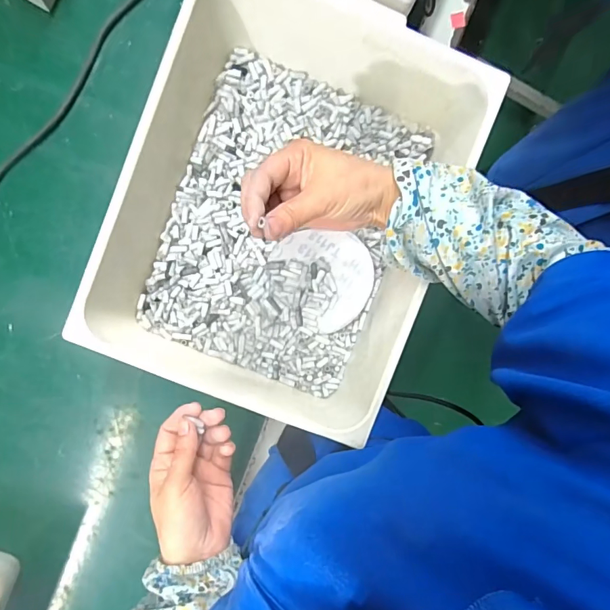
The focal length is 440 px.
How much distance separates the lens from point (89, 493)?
1.563ft

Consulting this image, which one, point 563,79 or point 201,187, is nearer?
point 201,187

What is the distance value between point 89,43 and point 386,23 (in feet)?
1.003

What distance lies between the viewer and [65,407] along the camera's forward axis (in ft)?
1.537

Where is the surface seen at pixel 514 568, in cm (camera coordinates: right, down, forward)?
(8.4, 10.6, 16.4)

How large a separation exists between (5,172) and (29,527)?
1.275 feet

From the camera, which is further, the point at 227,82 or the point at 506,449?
the point at 227,82

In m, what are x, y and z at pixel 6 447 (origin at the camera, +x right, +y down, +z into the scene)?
(-0.331, 0.159, 0.454)

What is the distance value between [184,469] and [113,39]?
45.1 centimetres

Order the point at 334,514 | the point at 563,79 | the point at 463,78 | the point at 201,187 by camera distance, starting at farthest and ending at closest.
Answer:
the point at 563,79, the point at 201,187, the point at 463,78, the point at 334,514

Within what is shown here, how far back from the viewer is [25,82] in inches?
18.68

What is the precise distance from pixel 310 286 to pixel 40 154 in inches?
12.42

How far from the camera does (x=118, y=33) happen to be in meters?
0.495

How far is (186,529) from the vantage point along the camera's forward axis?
30.3 cm

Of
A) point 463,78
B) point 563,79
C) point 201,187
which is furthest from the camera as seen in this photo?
point 563,79

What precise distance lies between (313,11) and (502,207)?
0.248 metres

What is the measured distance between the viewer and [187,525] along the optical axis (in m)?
0.304

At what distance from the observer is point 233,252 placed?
46.8 centimetres

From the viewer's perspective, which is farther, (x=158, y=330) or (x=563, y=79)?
(x=563, y=79)

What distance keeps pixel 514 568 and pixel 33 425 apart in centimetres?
48.7

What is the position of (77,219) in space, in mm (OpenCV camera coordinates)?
(-247, -88, 480)

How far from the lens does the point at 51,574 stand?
0.459 metres

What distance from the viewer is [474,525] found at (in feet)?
0.632
